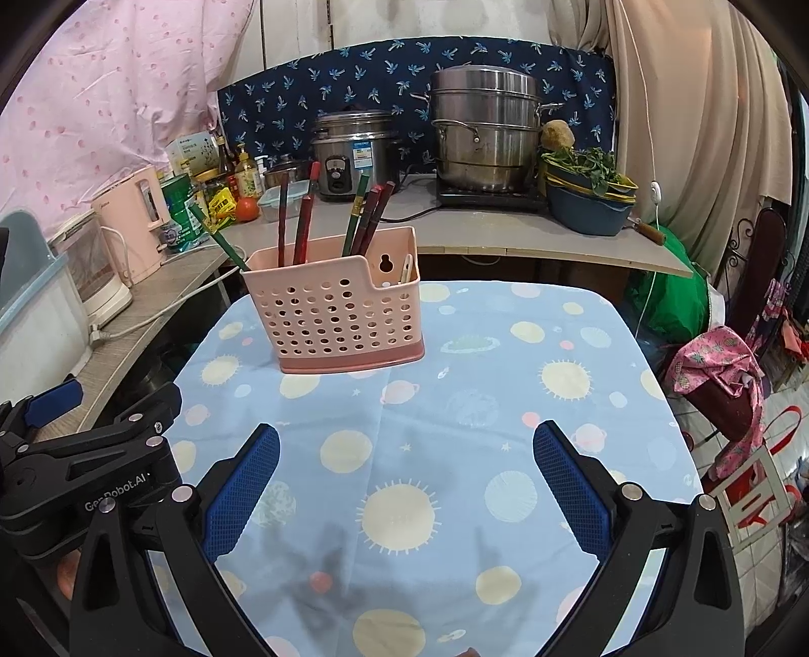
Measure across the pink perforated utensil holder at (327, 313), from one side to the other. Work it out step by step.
Actual size ≈ 16.0 cm
Edges: (326, 237), (344, 371)
Size in the image = sqrt((344 - 326)^2 + (371 - 237)^2) = 135 px
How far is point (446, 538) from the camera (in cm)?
21.7
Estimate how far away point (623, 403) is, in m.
0.295
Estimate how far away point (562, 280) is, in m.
0.705
